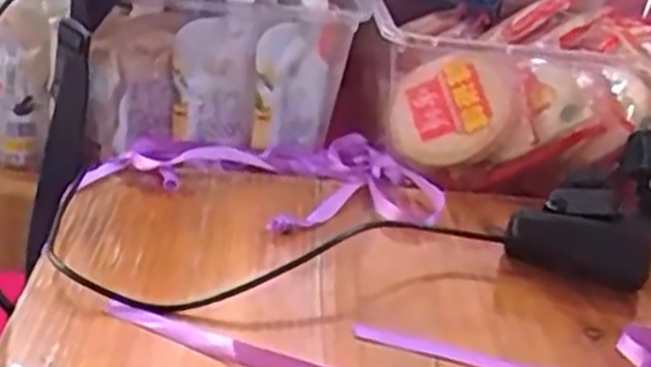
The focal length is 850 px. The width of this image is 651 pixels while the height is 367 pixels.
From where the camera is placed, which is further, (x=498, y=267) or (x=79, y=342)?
(x=498, y=267)

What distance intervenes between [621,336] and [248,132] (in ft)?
0.929

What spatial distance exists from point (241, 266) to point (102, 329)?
0.082m

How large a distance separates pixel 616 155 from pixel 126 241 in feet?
1.049

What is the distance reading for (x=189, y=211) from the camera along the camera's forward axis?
0.485 metres

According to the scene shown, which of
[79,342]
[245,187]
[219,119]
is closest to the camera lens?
[79,342]

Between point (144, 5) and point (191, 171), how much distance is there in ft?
0.370

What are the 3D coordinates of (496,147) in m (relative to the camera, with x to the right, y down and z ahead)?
(0.113, -0.024, 0.570)

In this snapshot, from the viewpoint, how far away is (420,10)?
709 millimetres

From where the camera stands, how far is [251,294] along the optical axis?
404 mm

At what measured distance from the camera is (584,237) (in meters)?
0.465

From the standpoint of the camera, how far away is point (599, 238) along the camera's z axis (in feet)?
1.510

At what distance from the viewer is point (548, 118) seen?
0.574m

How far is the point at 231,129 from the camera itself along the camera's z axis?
587 mm

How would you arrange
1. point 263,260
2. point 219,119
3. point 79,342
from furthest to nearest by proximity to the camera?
point 219,119 → point 263,260 → point 79,342

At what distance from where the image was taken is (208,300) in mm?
402

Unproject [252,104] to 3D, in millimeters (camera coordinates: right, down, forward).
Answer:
(-50, -54, 578)

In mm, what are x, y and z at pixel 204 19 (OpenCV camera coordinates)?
(-80, -109, 557)

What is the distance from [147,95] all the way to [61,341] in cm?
24.3

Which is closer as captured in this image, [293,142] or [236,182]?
[236,182]

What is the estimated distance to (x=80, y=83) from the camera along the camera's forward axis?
0.517 m

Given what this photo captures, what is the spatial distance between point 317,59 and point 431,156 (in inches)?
4.36
